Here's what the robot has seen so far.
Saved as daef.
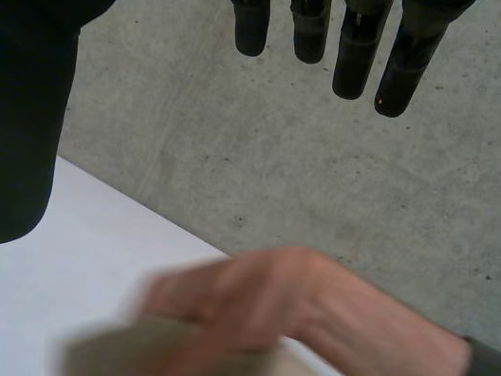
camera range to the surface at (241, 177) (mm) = 717
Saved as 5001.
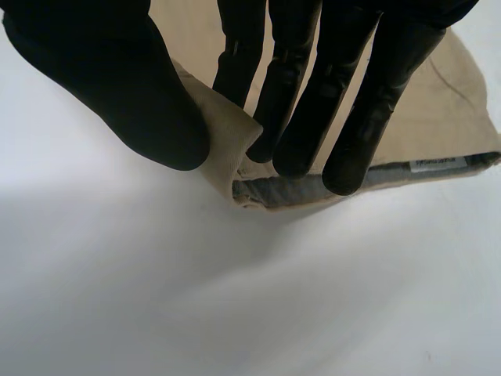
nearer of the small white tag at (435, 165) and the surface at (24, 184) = surface at (24, 184)
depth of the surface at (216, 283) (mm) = 256
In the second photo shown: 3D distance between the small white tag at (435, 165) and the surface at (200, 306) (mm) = 275
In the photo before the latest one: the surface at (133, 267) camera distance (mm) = 550
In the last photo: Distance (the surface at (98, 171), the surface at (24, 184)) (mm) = 58
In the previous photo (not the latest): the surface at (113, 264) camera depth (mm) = 534
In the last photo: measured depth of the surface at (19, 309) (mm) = 231
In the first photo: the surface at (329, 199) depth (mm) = 692
